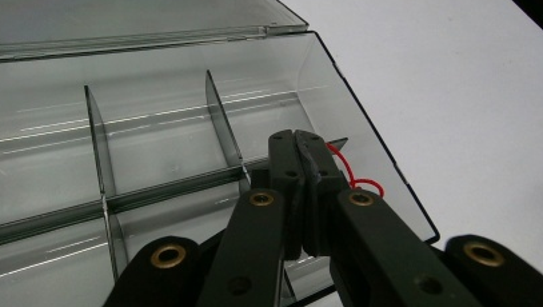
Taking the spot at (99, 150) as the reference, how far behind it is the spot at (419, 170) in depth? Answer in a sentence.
Compared with the spot at (99, 150), the spot at (419, 170) is farther from the lens by 0.060m.
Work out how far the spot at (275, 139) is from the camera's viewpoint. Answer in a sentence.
The z-distance from the camera to the spot at (275, 139) is 0.114m.
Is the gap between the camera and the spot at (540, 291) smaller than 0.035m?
no
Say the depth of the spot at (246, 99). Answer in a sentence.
The spot at (246, 99) sits 0.181m from the camera.
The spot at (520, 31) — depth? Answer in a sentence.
The range from the camera to the spot at (520, 31) is 0.311m.
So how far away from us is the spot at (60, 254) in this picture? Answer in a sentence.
From the lens, the spot at (60, 254) is about 0.122m away.
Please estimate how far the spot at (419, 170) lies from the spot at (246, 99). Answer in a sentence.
The Euclidean distance from the spot at (419, 170) to the spot at (246, 99) measures 0.120m.
